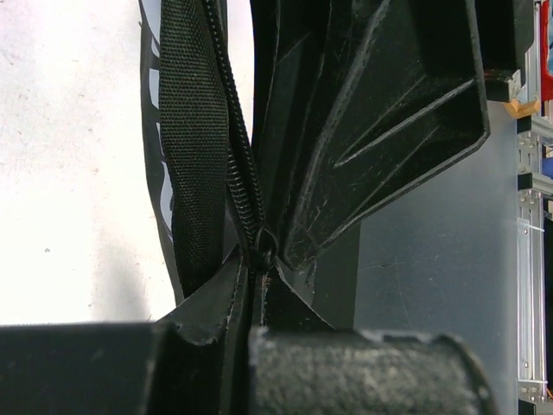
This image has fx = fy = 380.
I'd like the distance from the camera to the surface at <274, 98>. Around 12.4 centimeters
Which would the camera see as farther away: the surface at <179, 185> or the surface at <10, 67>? The surface at <10, 67>
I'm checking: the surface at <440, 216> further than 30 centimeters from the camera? Yes
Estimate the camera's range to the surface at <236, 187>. Around 11.5 centimeters
